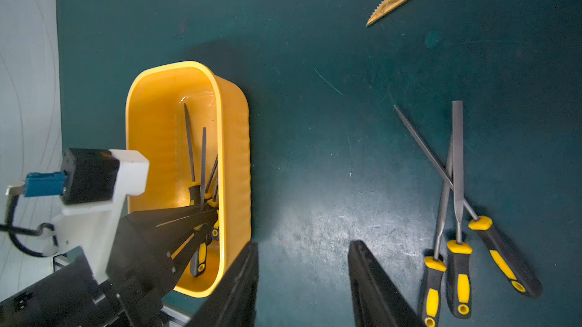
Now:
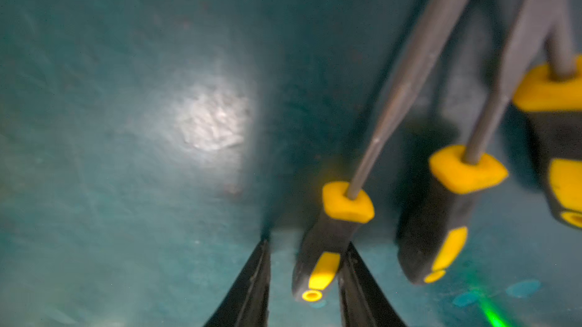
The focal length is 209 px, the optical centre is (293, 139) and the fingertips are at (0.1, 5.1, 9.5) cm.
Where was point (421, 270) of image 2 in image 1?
[454, 302]
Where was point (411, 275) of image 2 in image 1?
[451, 307]
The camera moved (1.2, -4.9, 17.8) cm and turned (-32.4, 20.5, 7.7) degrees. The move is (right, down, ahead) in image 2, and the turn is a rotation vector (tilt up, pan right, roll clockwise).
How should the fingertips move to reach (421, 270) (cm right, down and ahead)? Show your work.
Same point in image 1: (454, 302)
Lens distortion: small, but non-square pixels can throw off triangulation
Depth by eye: about 7.8 cm
Right of the camera: about 4.8 cm
Down from the camera: about 4.6 cm
From the fingertips = (right, down, depth) - fingertips = (4.8, 4.6, 7.8) - (0.1, 5.1, 9.5) = (4.7, -0.5, -1.7) cm
Between the fingers? maybe
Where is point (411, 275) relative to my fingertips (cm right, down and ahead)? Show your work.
Same point in image 1: (451, 307)
Lens distortion: small, but non-square pixels can throw off triangulation
Depth by eye: about 8.4 cm
Right of the camera: about 4.7 cm
Down from the camera: about 5.1 cm
From the fingertips = (right, down, depth) - fingertips = (4.7, 5.1, 8.4) - (0.1, 5.1, 9.5) = (4.6, 0.0, -1.1) cm
Between the fingers? maybe
